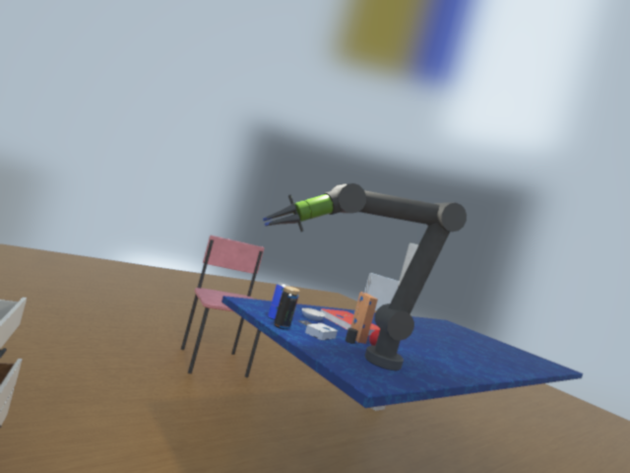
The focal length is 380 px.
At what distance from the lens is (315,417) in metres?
2.249

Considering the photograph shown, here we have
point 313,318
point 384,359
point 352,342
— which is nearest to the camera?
point 384,359

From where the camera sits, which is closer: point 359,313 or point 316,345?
point 316,345

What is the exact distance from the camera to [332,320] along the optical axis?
5.342 ft

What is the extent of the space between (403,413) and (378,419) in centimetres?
29.2

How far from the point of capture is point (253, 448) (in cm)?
178.0

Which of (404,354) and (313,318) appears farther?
(313,318)

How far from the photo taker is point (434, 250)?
119.6 cm

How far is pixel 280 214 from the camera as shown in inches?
43.23

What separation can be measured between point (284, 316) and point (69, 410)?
1.197 meters

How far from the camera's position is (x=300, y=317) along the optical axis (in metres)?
1.536

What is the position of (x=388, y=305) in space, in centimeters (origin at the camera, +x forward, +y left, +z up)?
(123.8, -24.1, -22.8)

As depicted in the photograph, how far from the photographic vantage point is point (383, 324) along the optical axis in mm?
1188

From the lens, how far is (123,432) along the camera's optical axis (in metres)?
1.648

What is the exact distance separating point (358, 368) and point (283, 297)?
0.348 metres

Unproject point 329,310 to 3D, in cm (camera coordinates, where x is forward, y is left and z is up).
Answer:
(170.0, -6.4, -33.6)

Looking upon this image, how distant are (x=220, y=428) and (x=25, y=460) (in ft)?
2.595

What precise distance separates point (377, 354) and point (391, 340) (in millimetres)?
61

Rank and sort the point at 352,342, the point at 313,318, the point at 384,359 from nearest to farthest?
the point at 384,359 → the point at 352,342 → the point at 313,318

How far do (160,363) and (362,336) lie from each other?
1.604m

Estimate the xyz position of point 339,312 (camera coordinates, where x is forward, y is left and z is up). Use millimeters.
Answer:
(1716, -110, -348)

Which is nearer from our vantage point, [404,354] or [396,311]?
[396,311]

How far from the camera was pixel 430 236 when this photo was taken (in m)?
1.205
